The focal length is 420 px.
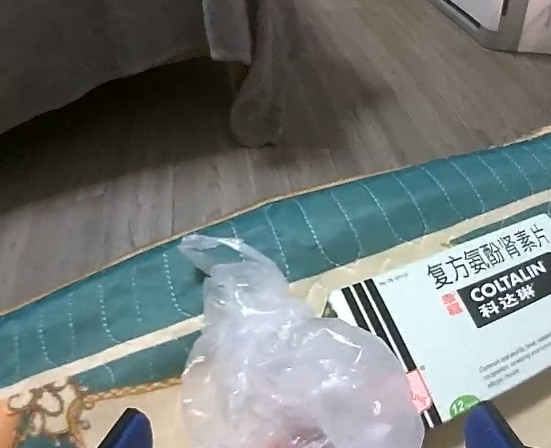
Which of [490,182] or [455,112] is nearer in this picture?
[490,182]

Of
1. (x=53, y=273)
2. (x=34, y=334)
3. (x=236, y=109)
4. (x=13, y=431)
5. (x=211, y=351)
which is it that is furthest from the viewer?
(x=236, y=109)

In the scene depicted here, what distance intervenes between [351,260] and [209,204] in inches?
15.77

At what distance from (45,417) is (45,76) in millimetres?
545

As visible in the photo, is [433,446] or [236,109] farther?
[236,109]

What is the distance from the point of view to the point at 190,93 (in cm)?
78.0

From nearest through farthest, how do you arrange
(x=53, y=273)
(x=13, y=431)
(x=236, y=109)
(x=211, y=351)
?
(x=211, y=351), (x=13, y=431), (x=53, y=273), (x=236, y=109)

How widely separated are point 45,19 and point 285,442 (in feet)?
2.022

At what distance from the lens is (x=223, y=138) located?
2.190 ft

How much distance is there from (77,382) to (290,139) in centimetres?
52.9

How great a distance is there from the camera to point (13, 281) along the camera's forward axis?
1.757ft

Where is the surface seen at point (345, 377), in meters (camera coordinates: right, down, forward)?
(0.020, 0.044, 0.113)

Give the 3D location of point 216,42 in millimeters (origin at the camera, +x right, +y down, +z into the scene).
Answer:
(-78, -239, 505)

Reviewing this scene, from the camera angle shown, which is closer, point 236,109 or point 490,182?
point 490,182

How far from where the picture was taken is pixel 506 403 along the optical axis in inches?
5.87

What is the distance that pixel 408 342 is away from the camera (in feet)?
0.511

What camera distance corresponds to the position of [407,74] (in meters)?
0.758

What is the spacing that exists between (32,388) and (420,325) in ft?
0.618

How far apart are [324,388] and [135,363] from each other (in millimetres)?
105

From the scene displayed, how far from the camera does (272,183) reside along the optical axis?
586 mm

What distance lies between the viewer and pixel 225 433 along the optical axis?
11.2 centimetres

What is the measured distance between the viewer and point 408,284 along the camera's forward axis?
0.172 m

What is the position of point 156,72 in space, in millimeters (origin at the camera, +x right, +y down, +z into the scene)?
(-268, -347, 868)
